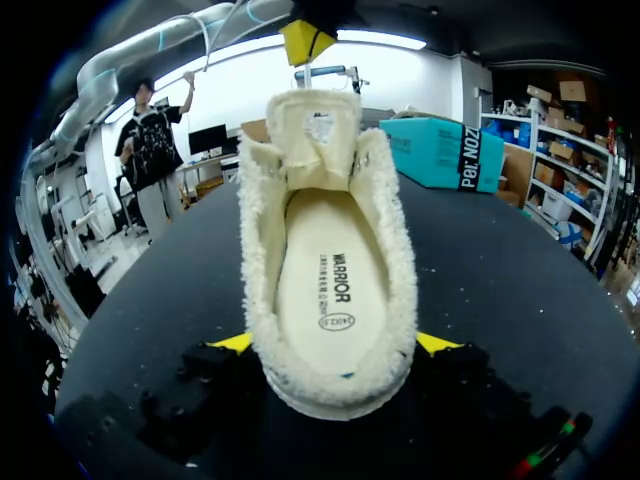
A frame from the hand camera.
Depth-wise, the surface at (182, 187) exceeds the surface at (237, 227) by 2261 mm.
The surface at (228, 240) has a depth from the camera of 223 mm.
The additional distance from the camera to the surface at (189, 183), beyond the surface at (259, 242), is 2630 mm.
From the viewpoint of this photo, the surface at (347, 360) is 75 mm away.
The surface at (233, 153) lies at roughly 2451 mm from the camera.
The vector from the surface at (233, 153) to the surface at (259, 242) has a length of 3081 mm.
distance from the surface at (347, 360) to the surface at (228, 240) is roughly 205 mm
From the surface at (182, 187) to the surface at (237, 227) it is 3337 mm.
